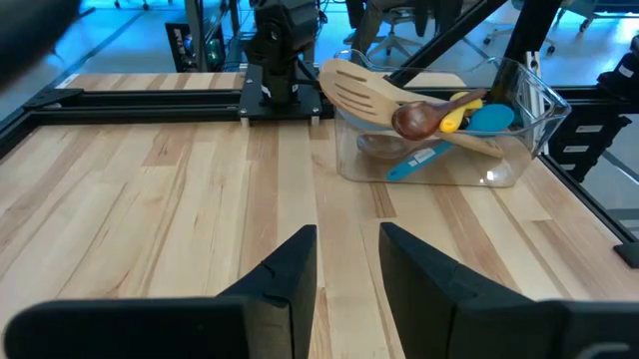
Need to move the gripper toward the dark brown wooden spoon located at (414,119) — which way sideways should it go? right
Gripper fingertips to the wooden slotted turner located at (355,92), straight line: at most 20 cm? nope
